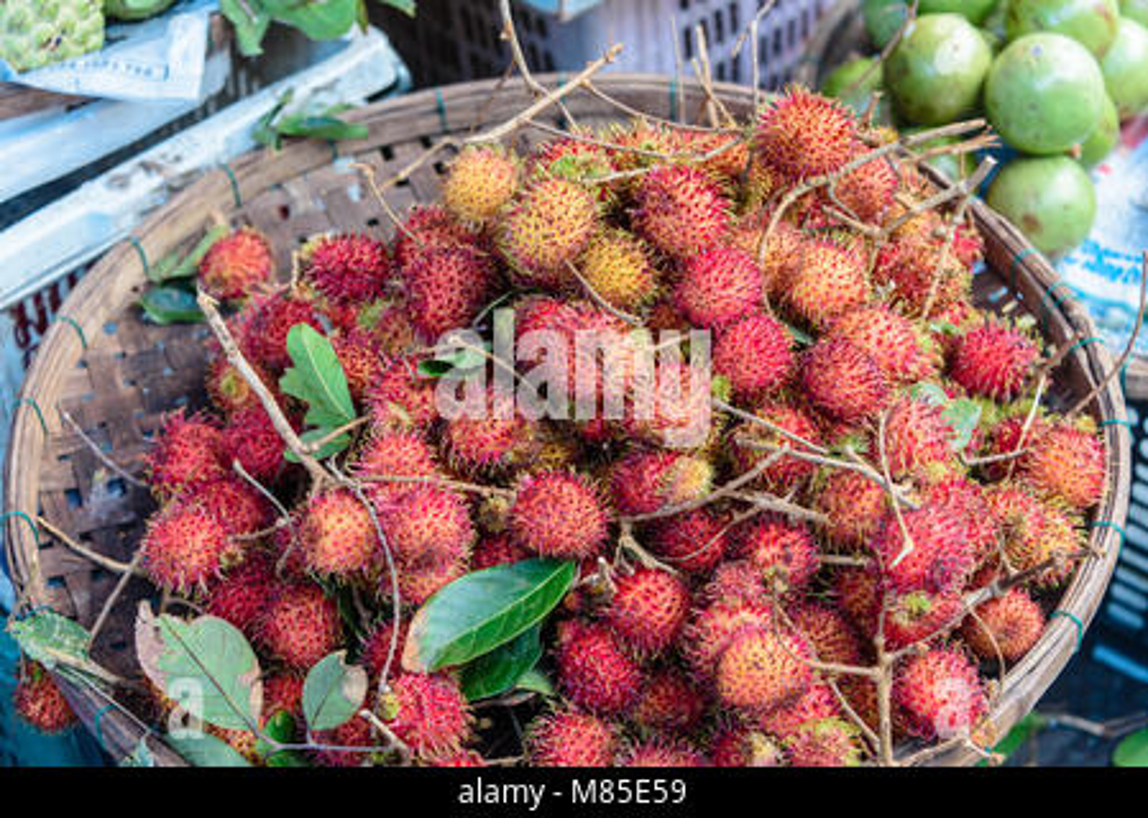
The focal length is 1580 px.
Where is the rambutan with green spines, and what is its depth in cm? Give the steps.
Position in the image: (548, 231)
Edge pixels: (517, 279), (576, 182)
Span in the image = sqrt((576 - 517)**2 + (279 - 182)**2) = 114 px
Physical span ~ 5.2 cm
Distance = focal length * physical span / span in the image = 1580 * 5.2 / 114 = 72.1 cm
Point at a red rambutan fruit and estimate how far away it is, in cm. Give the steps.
Position in the image: (681, 210)
Edge pixels: (640, 182), (722, 239)
Span in the image = sqrt((722 - 640)**2 + (239 - 182)**2) = 100 px
Physical span ~ 4.6 cm
Distance = focal length * physical span / span in the image = 1580 * 4.6 / 100 = 72.7 cm
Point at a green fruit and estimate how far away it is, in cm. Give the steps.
Position in the image: (1044, 93)
Edge pixels: (1029, 152), (1059, 34)
Span in the image = sqrt((1059 - 1029)**2 + (152 - 34)**2) = 122 px
Physical span ~ 7.7 cm
Distance = focal length * physical span / span in the image = 1580 * 7.7 / 122 = 99.7 cm
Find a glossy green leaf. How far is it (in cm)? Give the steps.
Position in the image: (484, 612)
Edge pixels: (402, 658), (576, 566)
Span in the image = sqrt((576 - 402)**2 + (658 - 566)**2) = 197 px
Physical span ~ 8.6 cm
Distance = focal length * physical span / span in the image = 1580 * 8.6 / 197 = 69.0 cm
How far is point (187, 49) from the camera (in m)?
0.943
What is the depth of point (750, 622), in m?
0.657
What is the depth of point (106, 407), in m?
0.876
